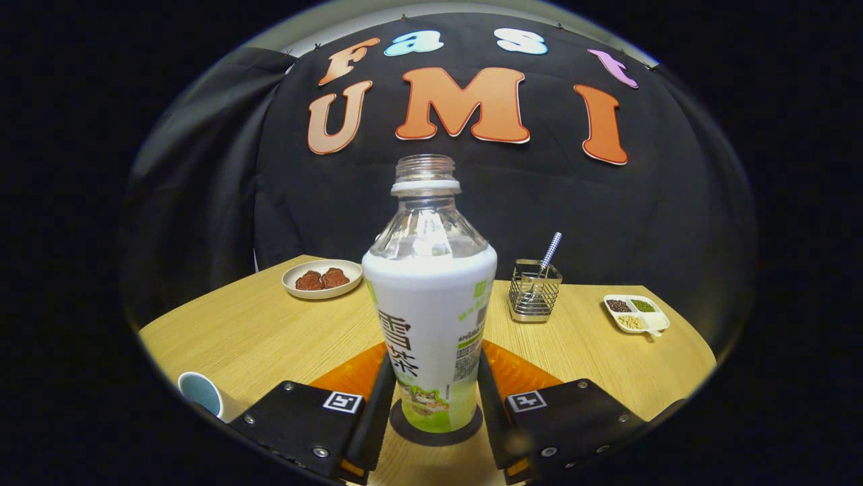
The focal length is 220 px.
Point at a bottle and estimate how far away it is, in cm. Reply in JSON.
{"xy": [431, 316], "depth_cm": 7.9}
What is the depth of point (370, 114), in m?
0.53
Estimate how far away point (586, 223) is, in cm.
45.9
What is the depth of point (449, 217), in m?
0.09
